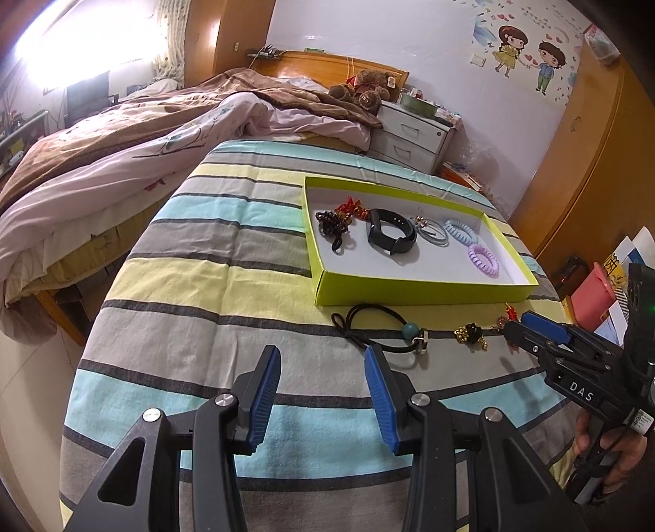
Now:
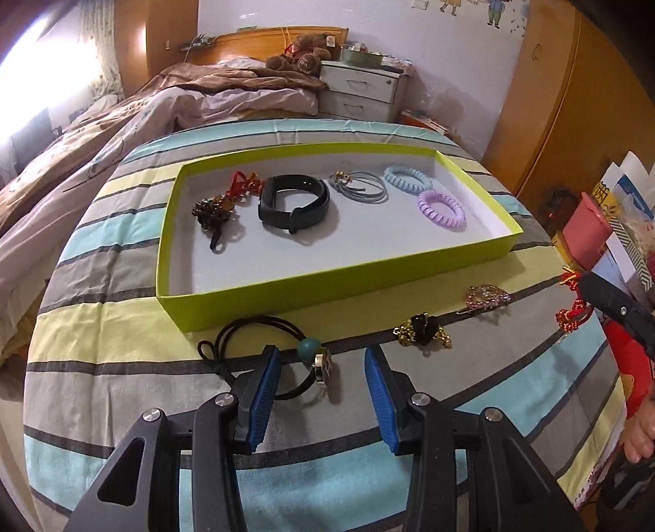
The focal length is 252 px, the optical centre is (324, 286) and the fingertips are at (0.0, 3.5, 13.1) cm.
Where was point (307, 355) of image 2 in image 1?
[410, 334]
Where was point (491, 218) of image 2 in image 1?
[516, 272]
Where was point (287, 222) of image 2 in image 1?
[392, 245]
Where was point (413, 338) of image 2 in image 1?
[465, 339]
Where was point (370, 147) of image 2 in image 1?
[438, 202]
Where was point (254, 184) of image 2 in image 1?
[358, 210]
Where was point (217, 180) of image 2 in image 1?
[328, 197]
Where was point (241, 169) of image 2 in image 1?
[350, 195]
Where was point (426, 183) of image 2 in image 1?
[473, 238]
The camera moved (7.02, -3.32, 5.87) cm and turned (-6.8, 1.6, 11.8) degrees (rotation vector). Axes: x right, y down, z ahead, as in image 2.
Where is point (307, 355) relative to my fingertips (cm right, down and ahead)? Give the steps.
In image 1: (410, 334)
Lens distortion: small
Corrected for the turn = (410, 334) rotated by (6.8, -1.6, -11.8) degrees = (406, 286)
Disparity in x = 406 - 307 = 99 px
Pixels from centre = 406 - 324 = 82 px
Depth = (focal length * move right - pixels from centre * move ahead) / disparity = (252 * 7.02 - 82 * 5.87) / 99 = (1769.04 - 481.34) / 99 = 1287.7 / 99 = 13.0 cm
Right of the camera = (x - centre x) * depth / focal length = (307 - 324) * 13.0 / 252 = -0.9 cm
Down from the camera = (y - centre y) * depth / focal length = (355 - 286) * 13.0 / 252 = 3.6 cm
Offset = (right, down, depth) - fingertips = (-0.9, 3.6, 13.0) - (0.0, 3.5, 13.1) = (-0.9, 0.1, -0.1) cm
Between the fingers? yes
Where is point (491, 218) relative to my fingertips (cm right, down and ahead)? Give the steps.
In image 1: (516, 272)
Lens distortion: too large to triangulate
Depth by eye: about 20.7 cm
Right of the camera: about 16.7 cm
Down from the camera: about -6.9 cm
Offset = (right, down, depth) - fingertips = (16.7, -6.9, 20.7) - (0.0, 3.5, 13.1) = (16.7, -10.4, 7.6) cm
Between the fingers? no
